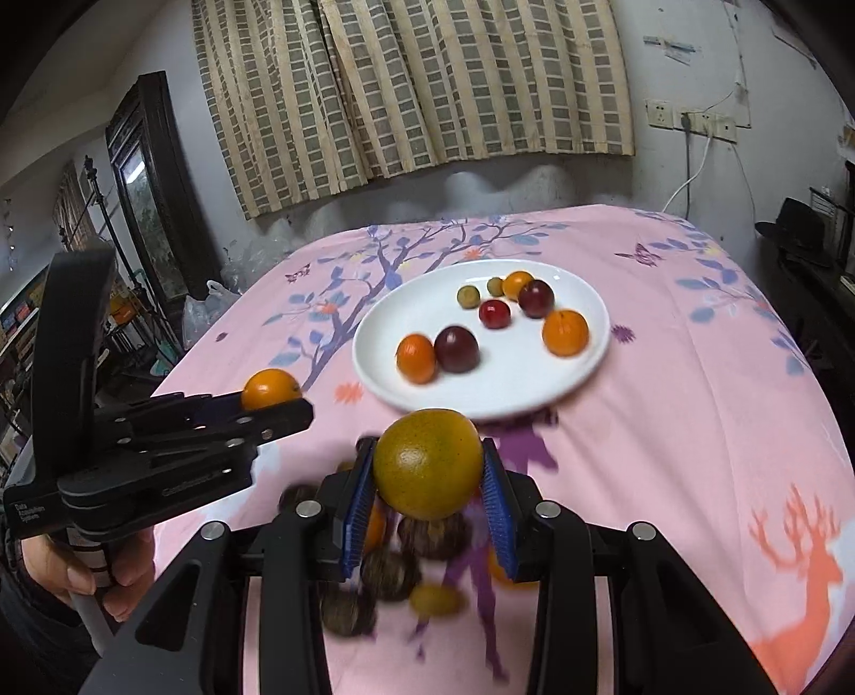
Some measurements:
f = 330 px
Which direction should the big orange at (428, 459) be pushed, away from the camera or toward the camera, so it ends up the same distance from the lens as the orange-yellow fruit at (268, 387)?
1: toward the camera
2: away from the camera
2
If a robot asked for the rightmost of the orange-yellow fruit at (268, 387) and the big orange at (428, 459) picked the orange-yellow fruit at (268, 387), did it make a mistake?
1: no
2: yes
2
